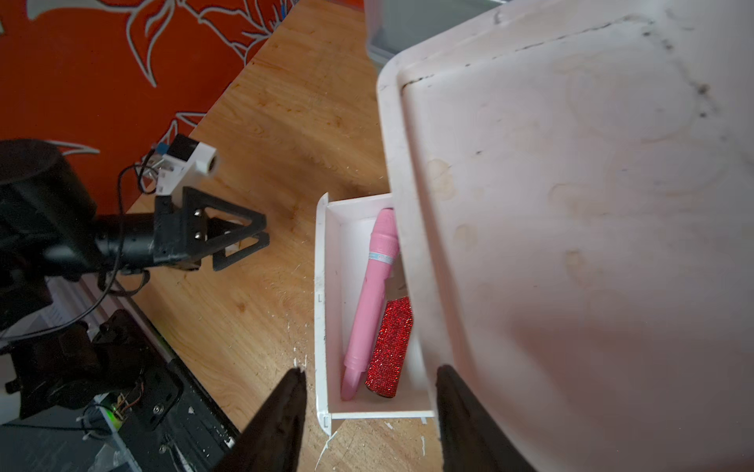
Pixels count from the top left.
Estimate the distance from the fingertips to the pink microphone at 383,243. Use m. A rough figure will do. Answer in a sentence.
From the end effector fingertips to the pink microphone at 383,243 it is 0.27 m.
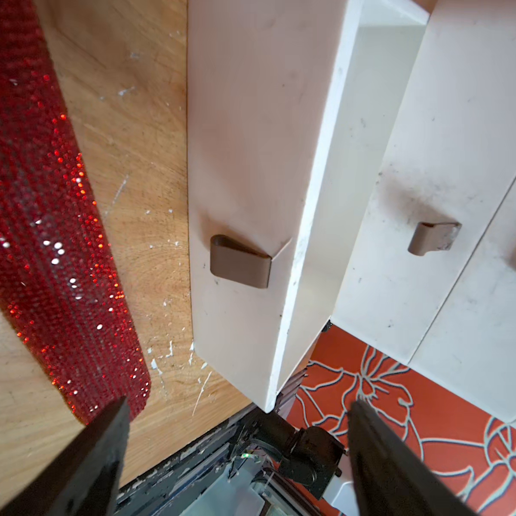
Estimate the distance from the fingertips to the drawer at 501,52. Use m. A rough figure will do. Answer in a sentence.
From the end effector fingertips to the drawer at 501,52 it is 0.23 m.
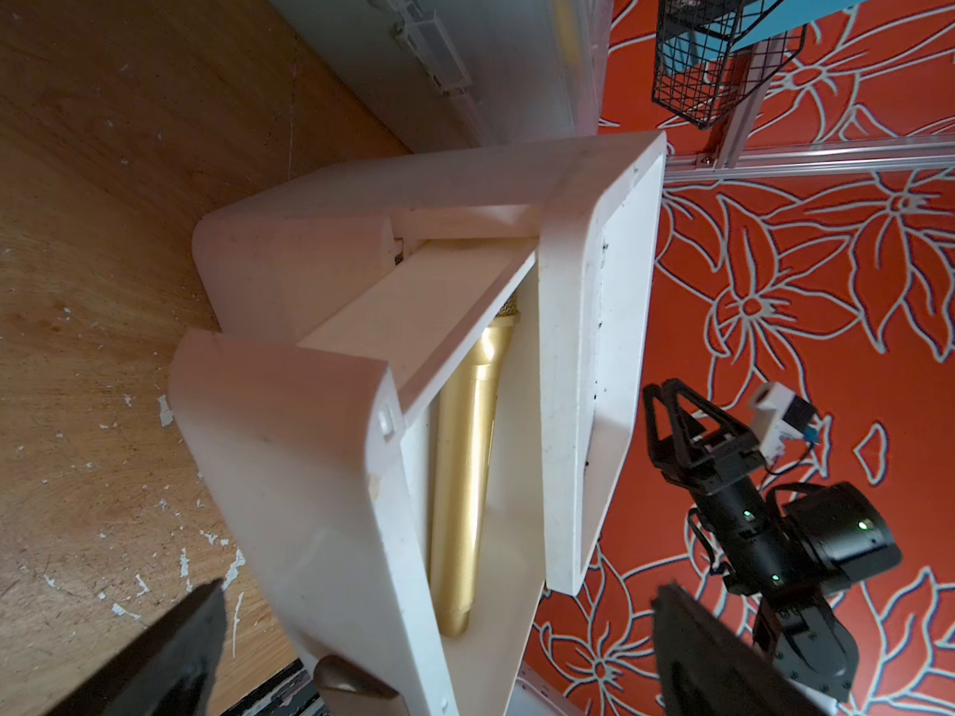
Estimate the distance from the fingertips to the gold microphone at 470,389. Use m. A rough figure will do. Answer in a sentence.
From the end effector fingertips to the gold microphone at 470,389 it is 0.15 m.
